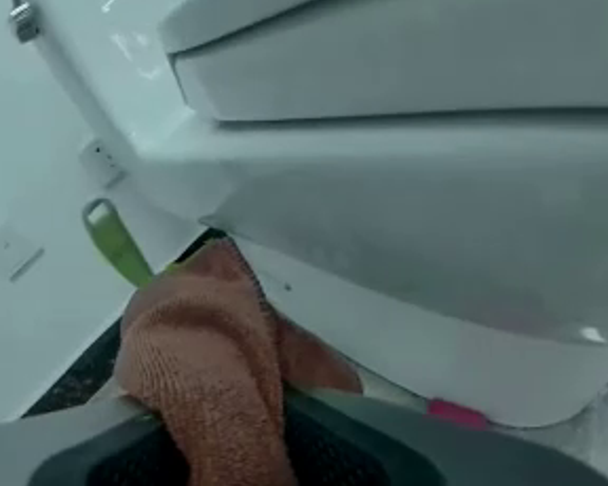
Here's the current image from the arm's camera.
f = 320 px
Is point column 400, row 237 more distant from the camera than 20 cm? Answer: nope
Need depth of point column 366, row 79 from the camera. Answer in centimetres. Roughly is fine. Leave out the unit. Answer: 8
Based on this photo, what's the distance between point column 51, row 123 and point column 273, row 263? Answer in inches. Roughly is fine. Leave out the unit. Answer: 18
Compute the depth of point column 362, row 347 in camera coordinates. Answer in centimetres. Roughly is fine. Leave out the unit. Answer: 42
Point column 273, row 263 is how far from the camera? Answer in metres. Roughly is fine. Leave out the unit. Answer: 0.48
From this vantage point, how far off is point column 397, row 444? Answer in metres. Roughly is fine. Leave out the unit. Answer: 0.07
